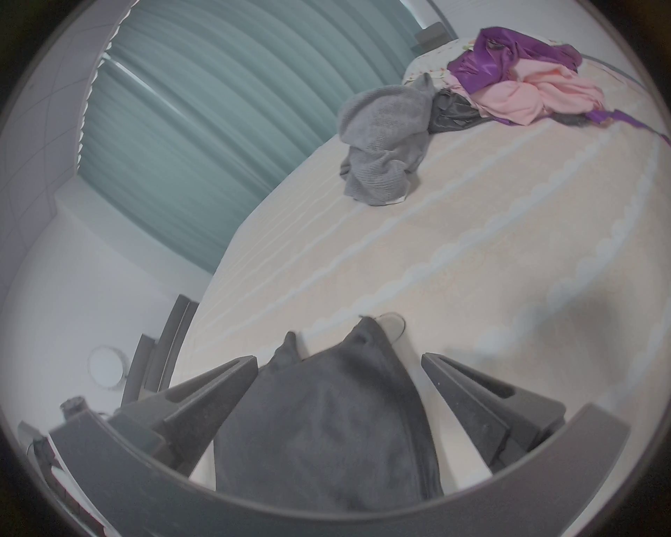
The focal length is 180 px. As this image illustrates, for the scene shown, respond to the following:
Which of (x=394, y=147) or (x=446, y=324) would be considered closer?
(x=446, y=324)

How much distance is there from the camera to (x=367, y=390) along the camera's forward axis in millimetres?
110

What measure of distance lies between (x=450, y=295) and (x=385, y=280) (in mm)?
61

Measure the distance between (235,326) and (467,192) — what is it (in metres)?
0.450

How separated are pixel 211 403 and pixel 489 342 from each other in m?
0.148

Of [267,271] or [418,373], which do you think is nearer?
[418,373]

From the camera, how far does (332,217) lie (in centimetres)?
30.8

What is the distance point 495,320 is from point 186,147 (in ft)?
6.424

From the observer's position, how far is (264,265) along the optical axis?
0.414 meters

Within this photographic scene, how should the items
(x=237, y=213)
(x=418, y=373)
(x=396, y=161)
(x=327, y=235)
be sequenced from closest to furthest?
(x=418, y=373) → (x=396, y=161) → (x=327, y=235) → (x=237, y=213)

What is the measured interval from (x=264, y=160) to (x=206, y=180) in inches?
23.63

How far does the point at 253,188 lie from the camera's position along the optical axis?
1422 mm

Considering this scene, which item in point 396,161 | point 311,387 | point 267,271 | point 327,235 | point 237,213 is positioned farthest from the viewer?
point 237,213

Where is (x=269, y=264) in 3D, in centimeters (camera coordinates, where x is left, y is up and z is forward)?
(14.9, 1.0, 39.4)

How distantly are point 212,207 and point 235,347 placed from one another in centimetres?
175.3

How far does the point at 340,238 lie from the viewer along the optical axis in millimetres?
256

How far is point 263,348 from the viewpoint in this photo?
0.239m

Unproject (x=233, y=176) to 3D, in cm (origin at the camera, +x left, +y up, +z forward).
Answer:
(87.1, 78.7, 131.6)

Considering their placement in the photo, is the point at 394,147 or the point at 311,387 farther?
the point at 394,147

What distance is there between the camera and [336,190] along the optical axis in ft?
1.218

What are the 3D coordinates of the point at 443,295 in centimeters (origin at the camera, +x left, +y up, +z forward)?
(-8.1, -2.0, 12.4)

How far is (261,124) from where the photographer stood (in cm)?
104.7

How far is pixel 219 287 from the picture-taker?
0.673 metres
